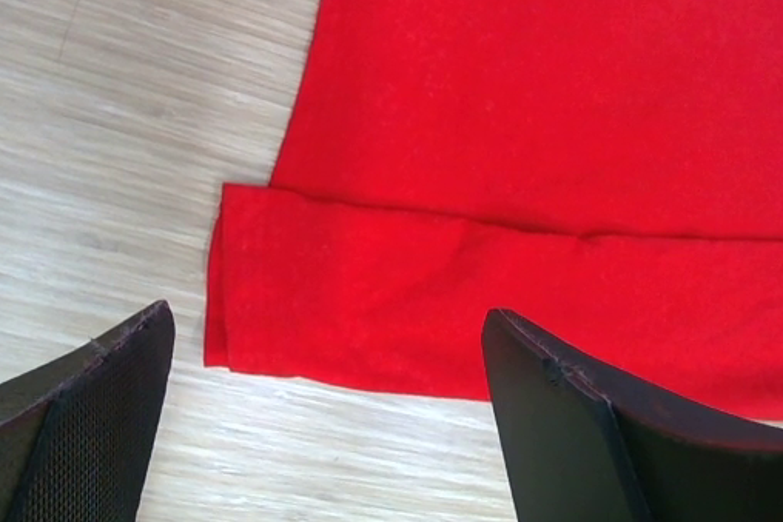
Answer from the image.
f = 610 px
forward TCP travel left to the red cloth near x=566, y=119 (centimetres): 18.2
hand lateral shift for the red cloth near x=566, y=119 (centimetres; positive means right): 12.5
